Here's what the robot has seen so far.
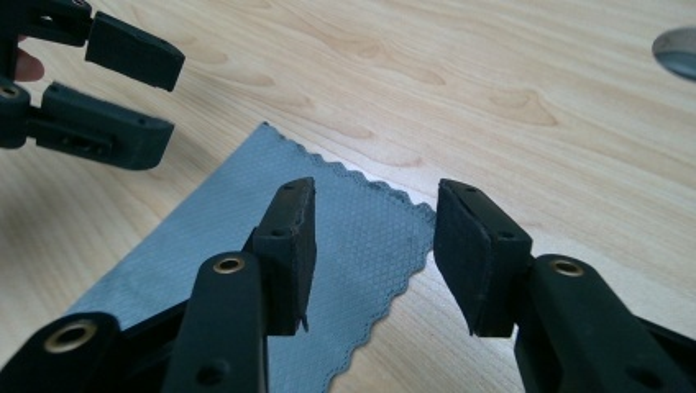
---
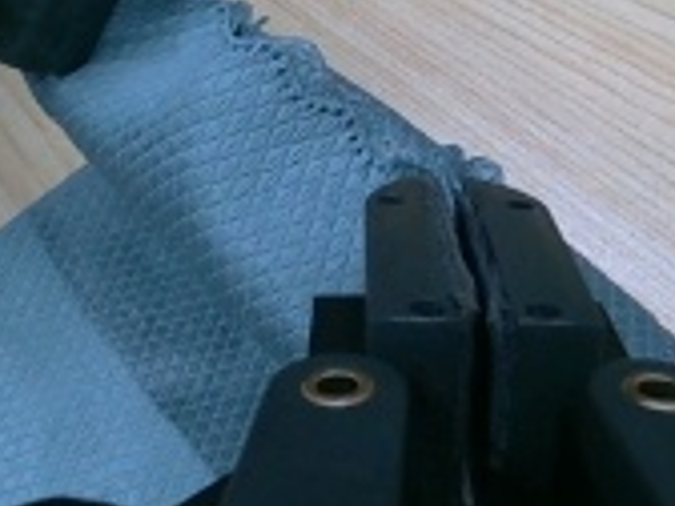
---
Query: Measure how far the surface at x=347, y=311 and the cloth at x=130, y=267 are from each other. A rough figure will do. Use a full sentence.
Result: Taking depth into account, the surface at x=347, y=311 and the cloth at x=130, y=267 are 0.10 metres apart.
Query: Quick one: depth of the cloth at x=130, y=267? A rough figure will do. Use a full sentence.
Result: From the lens, the cloth at x=130, y=267 is about 0.18 metres away.
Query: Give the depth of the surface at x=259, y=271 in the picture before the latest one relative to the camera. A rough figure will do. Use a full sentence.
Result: The range from the camera to the surface at x=259, y=271 in the picture before the latest one is 0.07 metres.
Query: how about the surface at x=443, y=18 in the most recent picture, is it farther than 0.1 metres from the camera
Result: yes
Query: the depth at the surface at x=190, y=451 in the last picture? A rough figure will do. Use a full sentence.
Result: Measured from the camera, the surface at x=190, y=451 in the last picture is 0.15 metres away.
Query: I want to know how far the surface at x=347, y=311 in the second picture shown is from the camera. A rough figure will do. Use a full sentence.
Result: The surface at x=347, y=311 in the second picture shown appears at a camera distance of 0.09 metres.
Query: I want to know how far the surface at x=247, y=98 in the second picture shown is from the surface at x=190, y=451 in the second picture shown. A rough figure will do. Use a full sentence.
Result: The real-world distance between the surface at x=247, y=98 in the second picture shown and the surface at x=190, y=451 in the second picture shown is approximately 0.06 metres.
